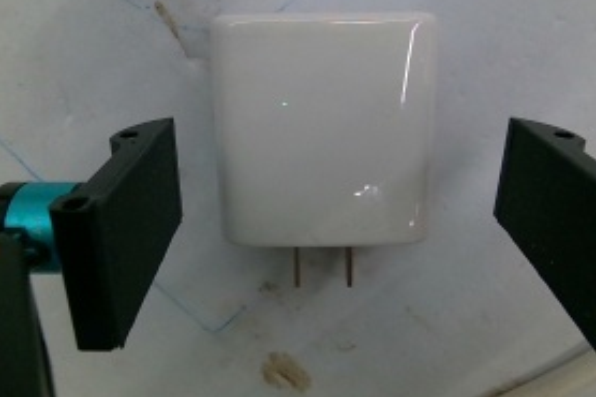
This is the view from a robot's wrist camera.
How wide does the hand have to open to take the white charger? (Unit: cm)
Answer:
4.4 centimeters.
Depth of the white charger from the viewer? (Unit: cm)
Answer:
9.4 centimeters.
